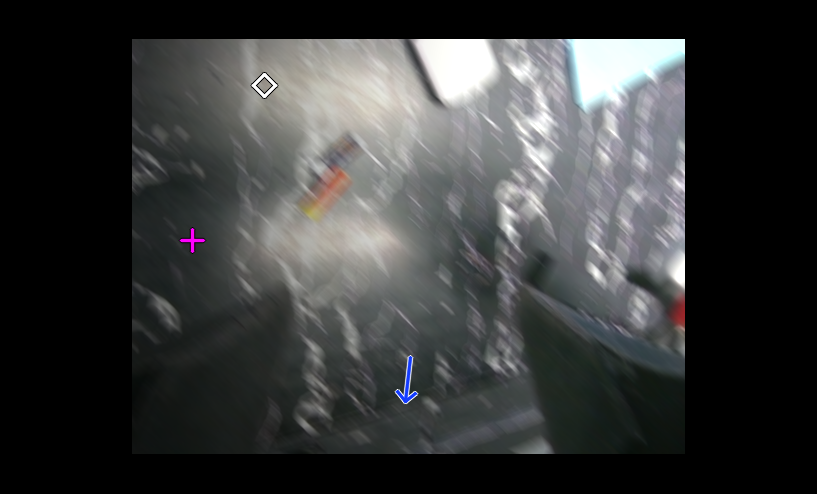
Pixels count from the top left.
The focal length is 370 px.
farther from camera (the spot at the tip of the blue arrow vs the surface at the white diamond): spot at the tip of the blue arrow
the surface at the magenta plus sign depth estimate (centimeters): 25.2
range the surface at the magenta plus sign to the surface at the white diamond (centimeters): 11.4
